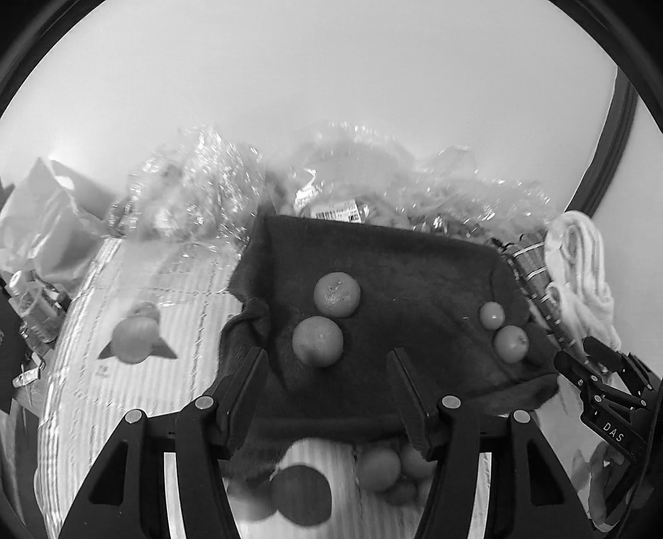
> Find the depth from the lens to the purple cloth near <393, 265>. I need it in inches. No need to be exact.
11
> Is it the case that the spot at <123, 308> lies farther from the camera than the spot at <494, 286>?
no
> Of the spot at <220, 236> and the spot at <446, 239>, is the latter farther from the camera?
yes
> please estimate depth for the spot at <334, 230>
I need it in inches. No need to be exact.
11
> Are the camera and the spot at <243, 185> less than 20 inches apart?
yes
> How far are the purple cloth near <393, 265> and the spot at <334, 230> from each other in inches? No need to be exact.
3
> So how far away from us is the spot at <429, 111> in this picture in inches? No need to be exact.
11
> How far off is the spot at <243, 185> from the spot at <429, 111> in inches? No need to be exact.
11
